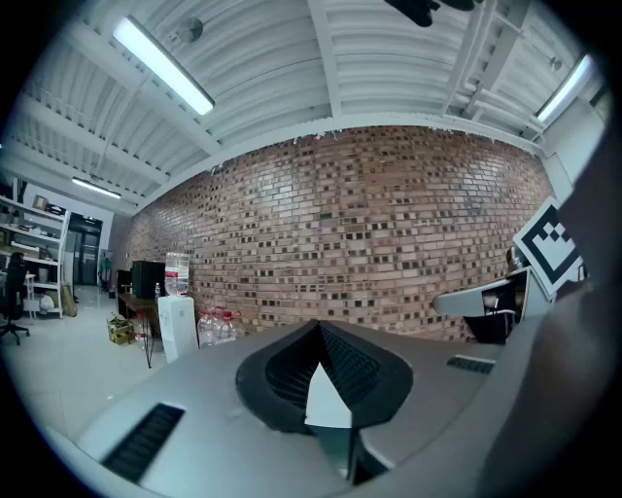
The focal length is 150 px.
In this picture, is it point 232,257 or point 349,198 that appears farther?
point 232,257

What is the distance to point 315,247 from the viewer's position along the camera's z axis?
1103 millimetres

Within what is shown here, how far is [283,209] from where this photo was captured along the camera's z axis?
1.21 metres

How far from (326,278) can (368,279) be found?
30.6 centimetres

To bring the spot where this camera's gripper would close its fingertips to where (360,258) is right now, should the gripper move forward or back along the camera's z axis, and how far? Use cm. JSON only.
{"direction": "forward", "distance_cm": 90.9}

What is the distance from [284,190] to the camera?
4.062ft

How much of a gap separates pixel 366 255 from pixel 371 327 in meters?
0.52

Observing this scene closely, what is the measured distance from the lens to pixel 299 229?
1152mm

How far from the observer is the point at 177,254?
1139 mm

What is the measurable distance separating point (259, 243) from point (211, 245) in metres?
0.61

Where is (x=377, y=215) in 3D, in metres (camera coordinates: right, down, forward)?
(0.471, -0.221, 1.031)

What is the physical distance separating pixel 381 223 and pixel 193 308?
1926mm

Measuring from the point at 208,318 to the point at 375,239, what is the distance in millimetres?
1477

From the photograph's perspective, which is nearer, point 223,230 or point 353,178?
point 353,178

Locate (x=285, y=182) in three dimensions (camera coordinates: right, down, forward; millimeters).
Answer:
(-261, -566, 1249)

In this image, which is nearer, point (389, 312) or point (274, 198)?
point (389, 312)

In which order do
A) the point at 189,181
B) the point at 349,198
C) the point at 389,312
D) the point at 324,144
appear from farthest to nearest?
the point at 189,181
the point at 324,144
the point at 349,198
the point at 389,312

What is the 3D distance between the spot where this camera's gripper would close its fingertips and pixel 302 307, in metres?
1.04

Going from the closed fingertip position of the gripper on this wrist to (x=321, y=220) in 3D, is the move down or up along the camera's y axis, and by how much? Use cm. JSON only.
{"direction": "up", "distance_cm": 24.6}

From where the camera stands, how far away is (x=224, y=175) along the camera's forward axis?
1459 mm

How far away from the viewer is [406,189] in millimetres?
1005

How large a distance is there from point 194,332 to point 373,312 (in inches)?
67.59

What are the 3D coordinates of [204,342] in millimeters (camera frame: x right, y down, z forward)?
(-935, 836, 939)

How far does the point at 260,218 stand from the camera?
1.25 meters

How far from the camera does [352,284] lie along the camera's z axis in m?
1.00

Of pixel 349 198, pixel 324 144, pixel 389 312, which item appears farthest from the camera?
pixel 324 144

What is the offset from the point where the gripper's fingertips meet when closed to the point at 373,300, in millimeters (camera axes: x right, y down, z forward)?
(410, 334, 845)
